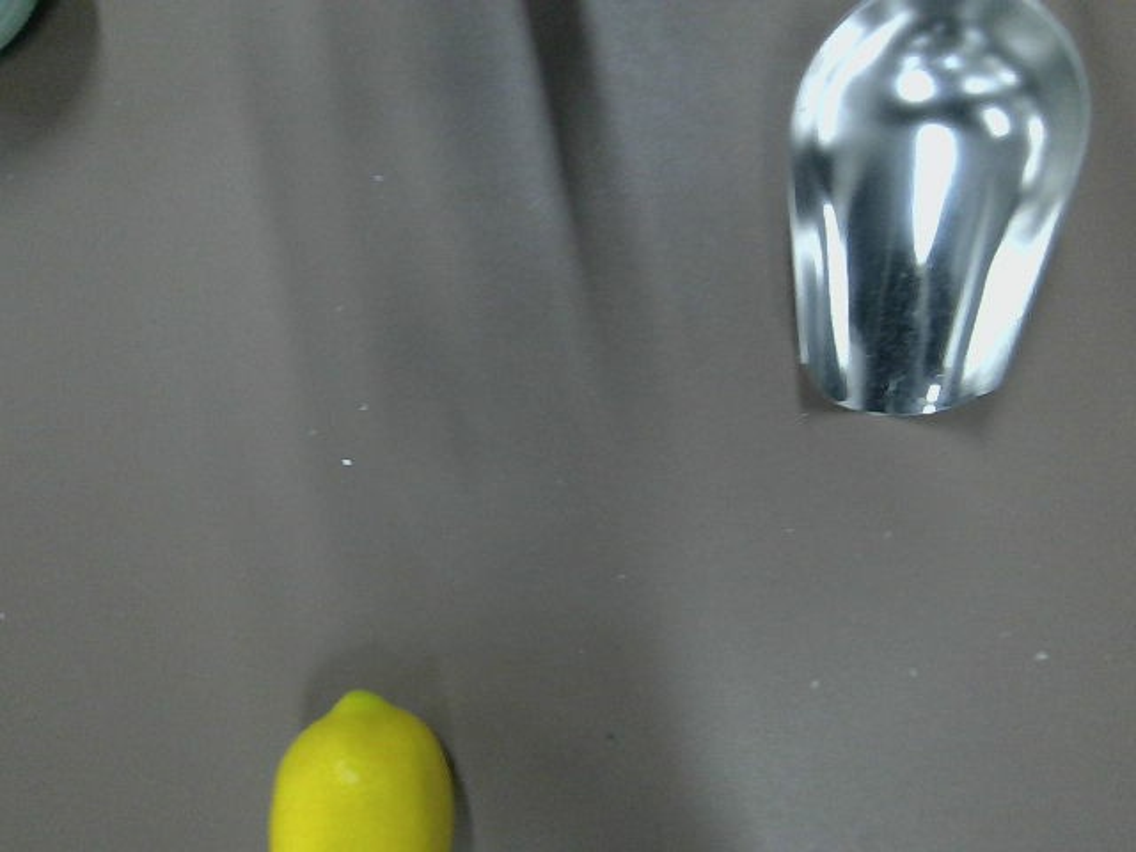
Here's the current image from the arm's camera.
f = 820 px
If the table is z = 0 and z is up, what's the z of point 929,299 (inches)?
approx. 1.1 inches

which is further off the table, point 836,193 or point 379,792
point 379,792

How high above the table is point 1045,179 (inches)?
approx. 1.3 inches

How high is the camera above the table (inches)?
approx. 12.0 inches

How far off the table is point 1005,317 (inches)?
approx. 0.8 inches

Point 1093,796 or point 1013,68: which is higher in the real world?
point 1013,68

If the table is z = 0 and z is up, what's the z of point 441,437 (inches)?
approx. 0.0 inches

